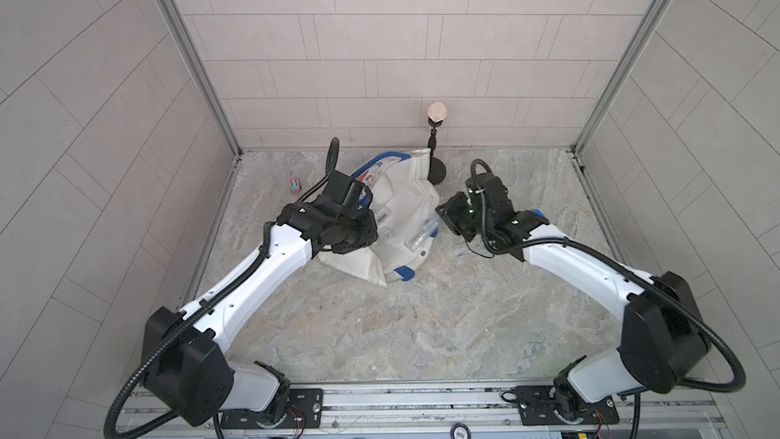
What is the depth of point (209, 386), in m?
0.414
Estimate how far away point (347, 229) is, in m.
0.658
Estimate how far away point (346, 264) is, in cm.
90.4
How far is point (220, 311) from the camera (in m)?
0.429
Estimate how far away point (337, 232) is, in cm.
59.7
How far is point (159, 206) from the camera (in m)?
0.867
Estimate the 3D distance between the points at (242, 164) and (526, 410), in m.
1.032
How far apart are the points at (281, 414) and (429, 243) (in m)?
0.466
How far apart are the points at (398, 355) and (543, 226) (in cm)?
45.0
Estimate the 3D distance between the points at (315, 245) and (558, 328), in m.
0.640
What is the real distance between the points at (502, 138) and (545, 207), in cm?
28.7
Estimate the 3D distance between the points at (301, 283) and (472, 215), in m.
0.474
